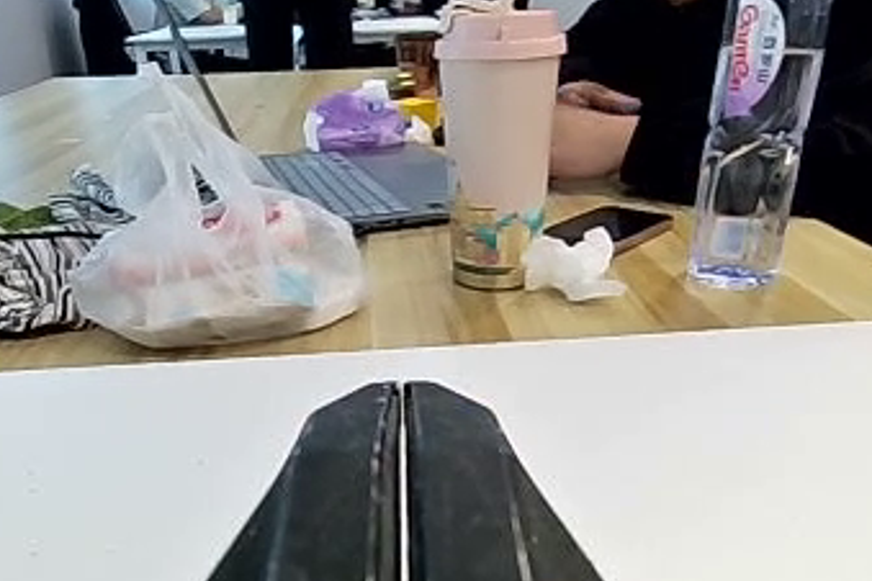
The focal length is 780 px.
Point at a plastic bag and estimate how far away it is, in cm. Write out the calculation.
Location: (222, 260)
Edge pixels: (117, 195), (345, 315)
Apparent size = sqrt((345 - 117)^2 + (315 - 195)^2) = 258 px
Physical size: about 16.1 cm
Depth = focal length * physical size / apparent size = 780 * 16.1 / 258 = 48.7 cm
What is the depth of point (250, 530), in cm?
6.9
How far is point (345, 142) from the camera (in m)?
1.028
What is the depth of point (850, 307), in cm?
51.8
